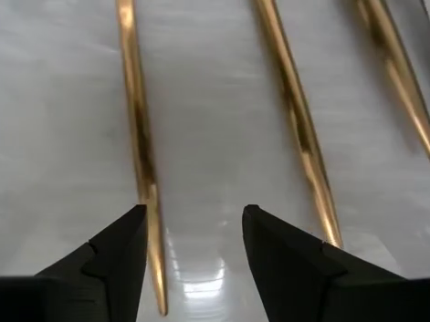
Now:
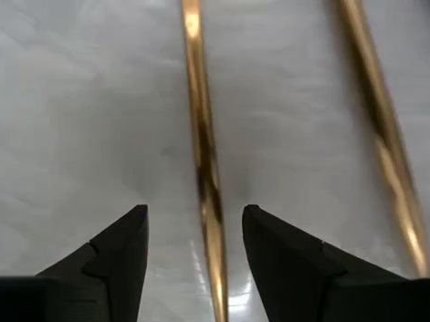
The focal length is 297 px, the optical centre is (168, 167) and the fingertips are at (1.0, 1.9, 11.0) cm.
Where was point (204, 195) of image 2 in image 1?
[145, 177]
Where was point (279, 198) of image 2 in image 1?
[212, 178]
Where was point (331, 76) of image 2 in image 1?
[254, 69]
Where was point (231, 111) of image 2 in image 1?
[166, 99]
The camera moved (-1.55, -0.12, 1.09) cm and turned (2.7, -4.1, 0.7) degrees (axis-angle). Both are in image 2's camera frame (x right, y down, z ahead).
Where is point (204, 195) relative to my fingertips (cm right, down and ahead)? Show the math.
Match in image 1: (145, 177)
Lens distortion: small
With the camera's turn undone = (145, 177) rotated by (-2.7, 4.1, -0.7) degrees = (166, 191)
Shift in x = 166 - 204 = -38 px
Pixels from centre = 166 - 168 = -2 px
Depth = (focal length × move right - pixels from centre × move ahead) / shift = (297 × (-1.55) - (-2) × 1.09) / (-38) = (-460.35 - (-2.18)) / (-38) = -458.17 / (-38) = 12.1 cm
Right of the camera = (x - centre x) × depth / focal length = (204 - 168) × 12.1 / 297 = 1.5 cm
Down from the camera = (y - centre y) × depth / focal length = (195 - 167) × 12.1 / 297 = 1.1 cm
From the fingertips = (right, down, depth) - fingertips = (1.5, 1.1, 12.1) - (1.0, 1.9, 11.0) = (0.5, -0.8, 1.1) cm
Would closing now pinch that exact spot? maybe
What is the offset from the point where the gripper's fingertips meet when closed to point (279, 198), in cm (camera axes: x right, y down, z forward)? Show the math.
Match in image 1: (212, 178)
Lens distortion: small
With the camera's turn undone = (212, 178) rotated by (-2.7, 4.1, -0.7) degrees = (234, 192)
Shift in x = 234 - 279 = -45 px
Pixels from centre = 234 - 168 = 66 px
Depth = (focal length × move right - pixels from centre × move ahead) / shift = (297 × (-1.55) - 66 × 1.09) / (-45) = (-460.35 - 71.94) / (-45) = -532.29 / (-45) = 11.8 cm
Right of the camera = (x - centre x) × depth / focal length = (279 - 168) × 11.8 / 297 = 4.4 cm
Down from the camera = (y - centre y) × depth / focal length = (198 - 167) × 11.8 / 297 = 1.2 cm
From the fingertips = (right, down, depth) - fingertips = (4.4, 1.2, 11.8) - (1.0, 1.9, 11.0) = (3.4, -0.7, 0.8) cm
Would closing now pinch that exact spot? maybe
